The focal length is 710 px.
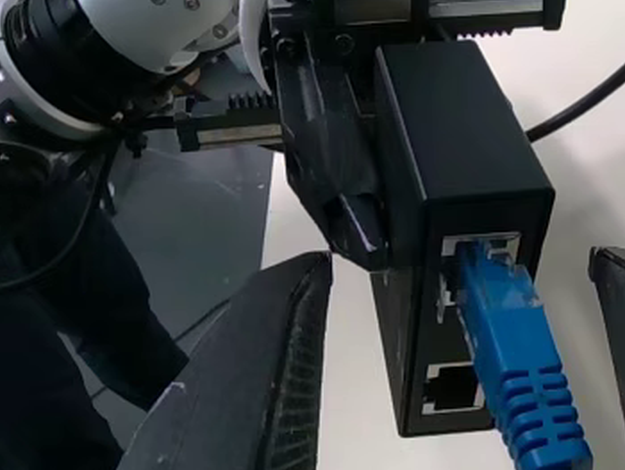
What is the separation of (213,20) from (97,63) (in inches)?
1.72

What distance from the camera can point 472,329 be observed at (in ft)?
0.34

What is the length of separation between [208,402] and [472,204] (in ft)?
0.17

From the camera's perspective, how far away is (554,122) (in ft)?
0.90

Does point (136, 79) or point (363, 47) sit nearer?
point (363, 47)

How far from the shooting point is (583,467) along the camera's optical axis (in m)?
0.09

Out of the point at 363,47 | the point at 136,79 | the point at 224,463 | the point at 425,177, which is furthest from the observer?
the point at 136,79

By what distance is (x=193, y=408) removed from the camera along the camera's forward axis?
0.07 meters

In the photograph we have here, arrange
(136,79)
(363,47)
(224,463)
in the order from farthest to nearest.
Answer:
(136,79)
(363,47)
(224,463)

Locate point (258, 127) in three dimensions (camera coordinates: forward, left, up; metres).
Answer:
(0.200, 0.015, 0.030)

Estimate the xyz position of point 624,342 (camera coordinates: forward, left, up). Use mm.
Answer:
(85, -39, -14)

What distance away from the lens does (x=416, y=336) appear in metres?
0.12

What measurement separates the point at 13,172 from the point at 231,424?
22.9 centimetres

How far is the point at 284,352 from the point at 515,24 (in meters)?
0.12

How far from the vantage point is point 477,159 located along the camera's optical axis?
0.349 ft

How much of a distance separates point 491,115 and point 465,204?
2.2 cm

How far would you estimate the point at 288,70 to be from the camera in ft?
0.50

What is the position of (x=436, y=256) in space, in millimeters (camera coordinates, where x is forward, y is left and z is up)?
(107, -19, -3)

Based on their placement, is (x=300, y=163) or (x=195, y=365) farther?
(x=300, y=163)

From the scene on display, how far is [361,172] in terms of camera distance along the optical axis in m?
0.12

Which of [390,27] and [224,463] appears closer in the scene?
[224,463]

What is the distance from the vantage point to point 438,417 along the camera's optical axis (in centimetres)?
13.2

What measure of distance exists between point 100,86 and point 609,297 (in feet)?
0.69
